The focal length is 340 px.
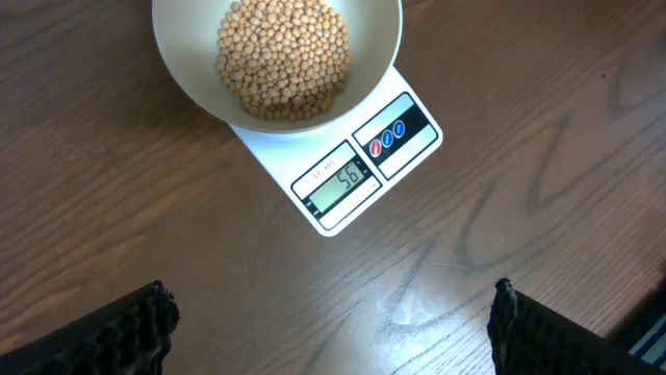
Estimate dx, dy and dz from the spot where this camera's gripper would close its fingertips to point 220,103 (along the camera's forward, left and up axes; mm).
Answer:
(159, 86, 97)

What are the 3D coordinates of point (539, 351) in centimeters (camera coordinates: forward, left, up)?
(7.8, -4.7, -3.8)

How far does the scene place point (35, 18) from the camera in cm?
31.1

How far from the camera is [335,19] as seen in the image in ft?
0.95

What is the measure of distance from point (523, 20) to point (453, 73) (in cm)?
10.0

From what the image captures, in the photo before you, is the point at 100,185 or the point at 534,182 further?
the point at 534,182

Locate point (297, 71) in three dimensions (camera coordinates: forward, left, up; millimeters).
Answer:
(284, 33, 98)

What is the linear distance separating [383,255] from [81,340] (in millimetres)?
280

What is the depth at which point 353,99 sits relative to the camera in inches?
10.05

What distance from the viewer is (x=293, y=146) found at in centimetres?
30.5

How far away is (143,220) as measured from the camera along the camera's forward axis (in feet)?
1.01

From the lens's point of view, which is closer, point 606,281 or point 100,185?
point 100,185

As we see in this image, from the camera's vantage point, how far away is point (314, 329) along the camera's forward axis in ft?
1.04

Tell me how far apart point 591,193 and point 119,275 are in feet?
1.54

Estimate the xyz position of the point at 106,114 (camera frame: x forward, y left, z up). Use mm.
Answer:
(311, 213, 68)

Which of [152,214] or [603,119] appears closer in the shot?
[152,214]

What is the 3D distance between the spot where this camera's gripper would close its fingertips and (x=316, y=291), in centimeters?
23.2

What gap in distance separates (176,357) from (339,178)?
0.722 ft

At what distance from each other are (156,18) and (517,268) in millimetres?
373

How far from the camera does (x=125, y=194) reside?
1.012ft

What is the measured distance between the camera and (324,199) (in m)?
0.31

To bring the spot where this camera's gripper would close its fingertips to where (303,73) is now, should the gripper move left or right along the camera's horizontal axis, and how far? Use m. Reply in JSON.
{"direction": "left", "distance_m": 0.026}

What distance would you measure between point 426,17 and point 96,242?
384 millimetres

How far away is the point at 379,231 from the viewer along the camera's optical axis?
326 millimetres

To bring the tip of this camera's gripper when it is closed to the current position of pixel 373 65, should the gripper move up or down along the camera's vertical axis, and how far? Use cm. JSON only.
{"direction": "up", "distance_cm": 12.8}
